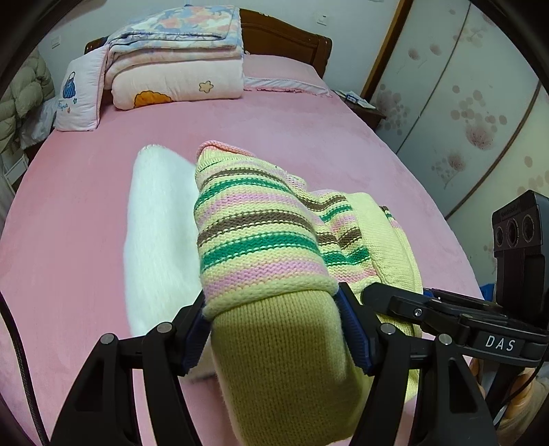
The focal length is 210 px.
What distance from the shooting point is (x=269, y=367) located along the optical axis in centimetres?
7.0

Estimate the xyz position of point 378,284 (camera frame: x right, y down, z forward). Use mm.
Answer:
(67, 33, 121)

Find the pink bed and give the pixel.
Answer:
[85,178]

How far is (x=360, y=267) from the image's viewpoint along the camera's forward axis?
13.3 centimetres

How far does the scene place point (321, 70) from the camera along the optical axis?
4.115 feet

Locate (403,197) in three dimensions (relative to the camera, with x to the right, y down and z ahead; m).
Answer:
(0.489, -0.133, 0.681)

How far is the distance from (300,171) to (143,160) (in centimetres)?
46.1

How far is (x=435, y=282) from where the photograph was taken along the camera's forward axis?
48.4 centimetres

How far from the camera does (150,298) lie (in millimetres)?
175

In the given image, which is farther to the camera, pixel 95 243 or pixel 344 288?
pixel 95 243

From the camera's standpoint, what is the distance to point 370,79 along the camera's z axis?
57.47 inches

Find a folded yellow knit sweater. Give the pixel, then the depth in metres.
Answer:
(260,240), 0.096 metres

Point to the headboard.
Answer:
[285,37]

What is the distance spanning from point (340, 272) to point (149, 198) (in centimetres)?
22.8

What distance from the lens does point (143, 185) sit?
0.235 metres

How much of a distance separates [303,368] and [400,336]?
40mm

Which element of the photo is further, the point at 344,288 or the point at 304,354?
the point at 344,288

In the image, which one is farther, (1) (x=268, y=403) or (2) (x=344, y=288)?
(2) (x=344, y=288)

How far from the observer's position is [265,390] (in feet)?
0.215

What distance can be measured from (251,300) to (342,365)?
0.162 ft

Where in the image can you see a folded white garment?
[161, 247]
